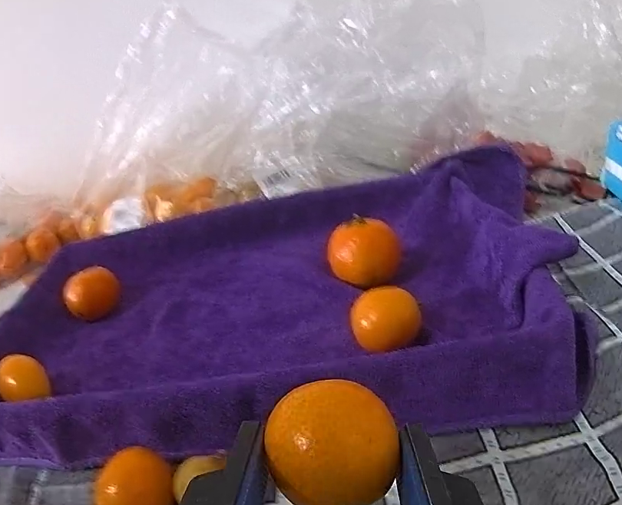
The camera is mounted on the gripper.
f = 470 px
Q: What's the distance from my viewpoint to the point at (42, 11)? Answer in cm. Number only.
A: 44.9
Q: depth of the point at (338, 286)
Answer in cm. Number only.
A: 28.1
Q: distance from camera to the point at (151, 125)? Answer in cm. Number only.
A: 44.1
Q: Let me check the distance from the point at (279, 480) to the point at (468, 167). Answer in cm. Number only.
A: 31.2
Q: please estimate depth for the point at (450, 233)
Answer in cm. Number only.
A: 31.2
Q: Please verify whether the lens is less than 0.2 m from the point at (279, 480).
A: Yes.
